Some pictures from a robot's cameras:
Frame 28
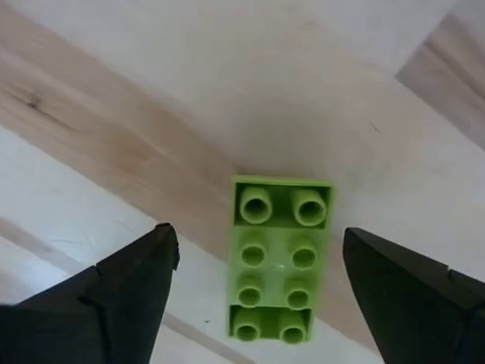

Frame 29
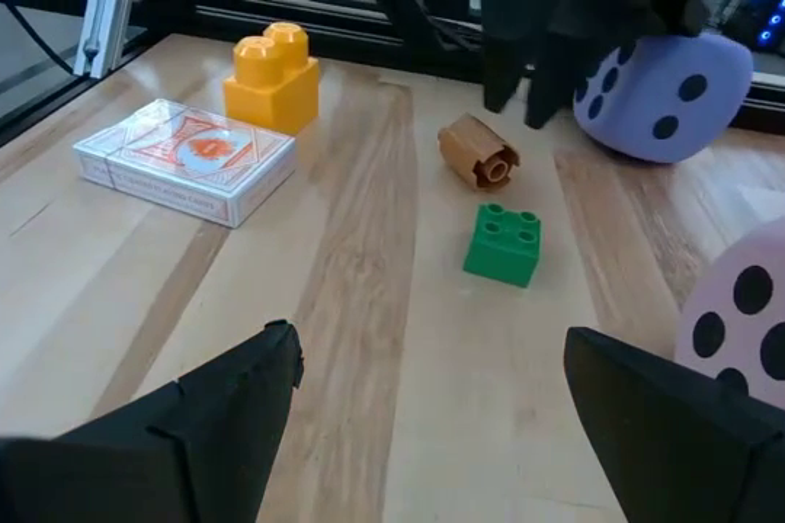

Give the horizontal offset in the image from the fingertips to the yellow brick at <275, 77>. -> It comes to 7.5 cm to the left.
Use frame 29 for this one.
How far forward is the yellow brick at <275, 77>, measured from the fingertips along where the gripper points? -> 19.1 cm more.
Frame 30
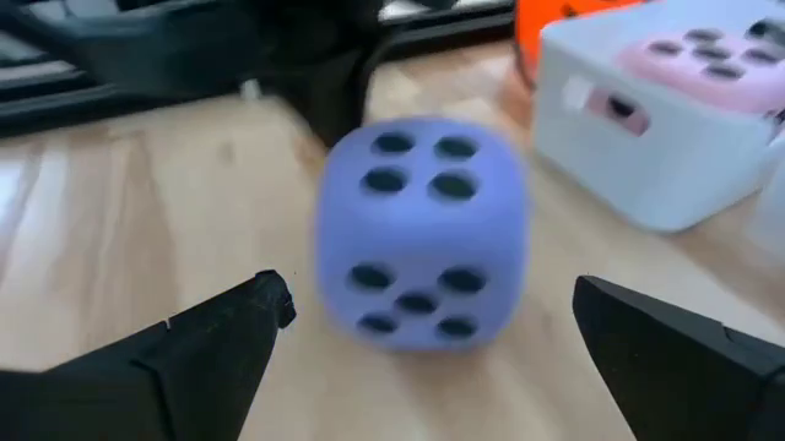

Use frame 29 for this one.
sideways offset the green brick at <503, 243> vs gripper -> My estimate is 4.2 cm to the right.
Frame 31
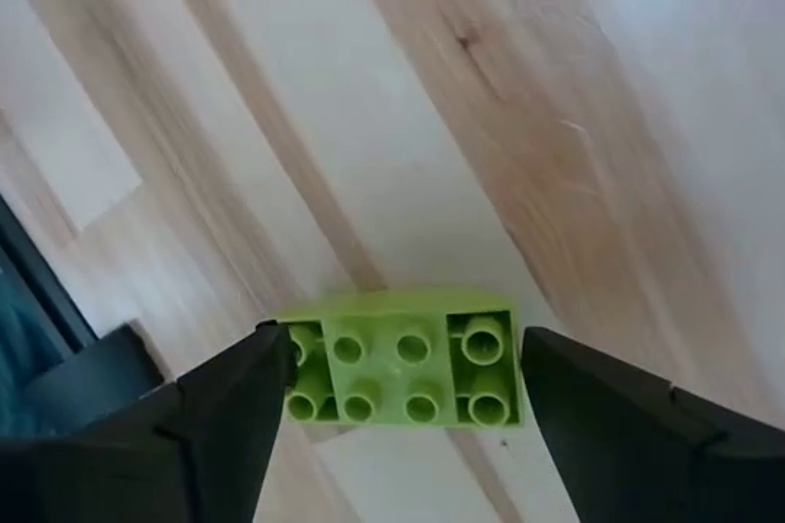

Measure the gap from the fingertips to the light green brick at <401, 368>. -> 0.6 cm in a straight line.
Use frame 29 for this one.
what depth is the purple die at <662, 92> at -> The purple die at <662, 92> sits about 29.6 cm away.
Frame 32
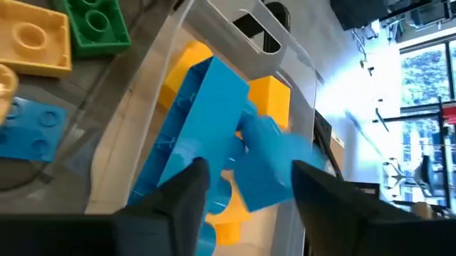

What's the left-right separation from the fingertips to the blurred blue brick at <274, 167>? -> Best guess: 1.8 cm to the right.
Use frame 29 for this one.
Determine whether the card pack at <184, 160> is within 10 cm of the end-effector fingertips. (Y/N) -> N.
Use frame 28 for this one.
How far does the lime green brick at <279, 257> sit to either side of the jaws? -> Best guess: 0.6 cm to the right.
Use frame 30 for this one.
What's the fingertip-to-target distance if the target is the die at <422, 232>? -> Roughly 2.0 cm.
